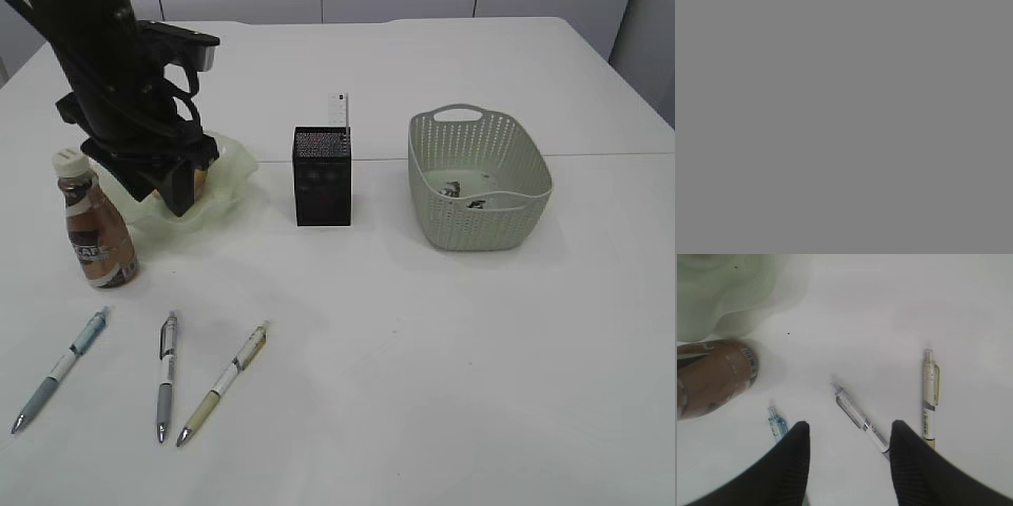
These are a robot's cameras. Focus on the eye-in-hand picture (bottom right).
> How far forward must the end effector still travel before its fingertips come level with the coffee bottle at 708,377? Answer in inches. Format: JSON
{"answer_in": 2.9}
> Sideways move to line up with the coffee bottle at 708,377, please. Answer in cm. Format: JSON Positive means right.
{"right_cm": -10.2}
